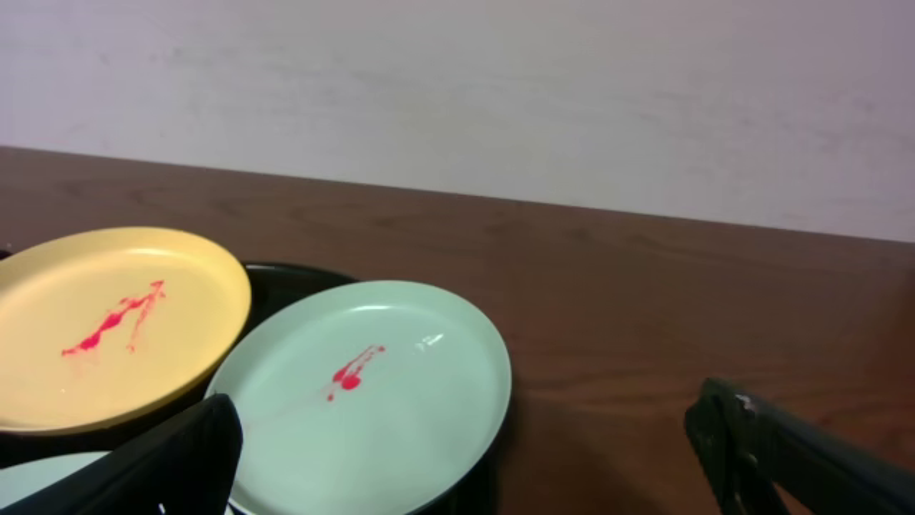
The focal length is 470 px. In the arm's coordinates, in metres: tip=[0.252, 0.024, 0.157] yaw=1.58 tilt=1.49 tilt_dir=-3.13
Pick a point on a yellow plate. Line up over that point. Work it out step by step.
Yellow plate: at (125, 299)
Going straight down, the gripper lands: below the image
Gap right in the image ≈ -0.240 m
Gap up in the image ≈ 0.216 m
Image right, in the arm's axes = (cos(yaw), sin(yaw)) = (cos(1.58), sin(1.58)) = (-0.009, 1.000)
Image up, in the arm's axes = (-sin(yaw), cos(yaw)) = (-1.000, -0.009)
Move = gap right · image right + gap up · image up = -0.240 · (-0.009, 1.000) + 0.216 · (-1.000, -0.009) = (-0.214, -0.242) m
Goal = tip + move = (0.252, 0.024) + (-0.214, -0.242) = (0.038, -0.218) m
Distance to move = √((-0.214)² + (-0.242)²) = 0.323 m
Lined up already (within 0.02 m)? 0.323 ≥ 0.02, so no
